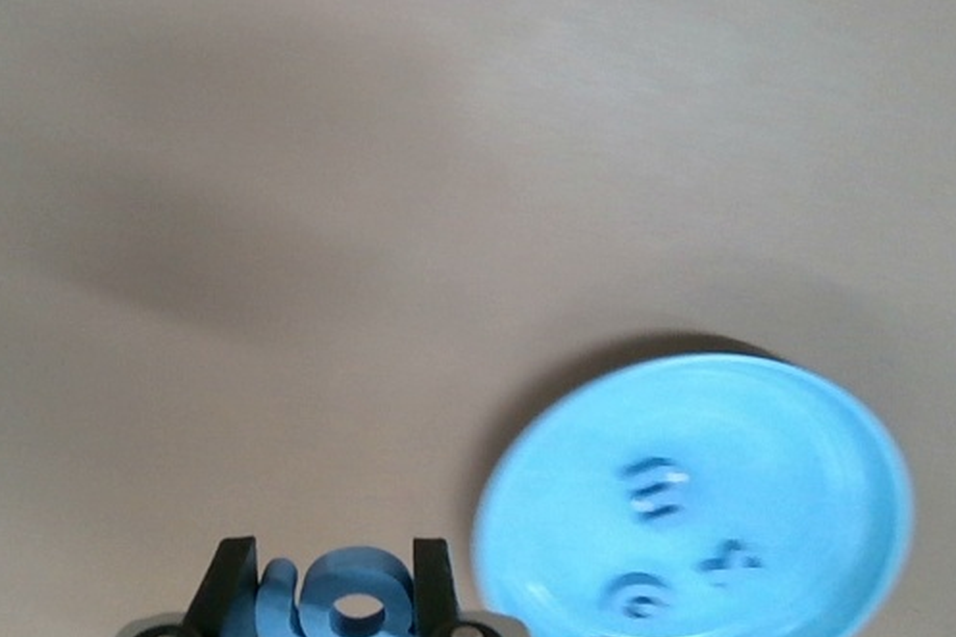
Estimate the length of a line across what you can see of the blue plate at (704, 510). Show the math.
Real size ~ 19.8 cm
Edge pixels: (494, 472), (903, 565)
Size in the image = sqrt((903 - 494)**2 + (565 - 472)**2) = 419 px
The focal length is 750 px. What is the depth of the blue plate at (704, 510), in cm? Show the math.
Depth = focal length * real size / size in the image = 750 * 19.8 / 419 = 35.4 cm
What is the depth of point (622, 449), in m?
0.356
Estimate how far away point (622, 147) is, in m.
0.314
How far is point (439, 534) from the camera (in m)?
0.380
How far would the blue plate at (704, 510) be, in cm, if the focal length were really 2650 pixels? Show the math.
Depth = focal length * real size / size in the image = 2650 * 19.8 / 419 = 125.2 cm
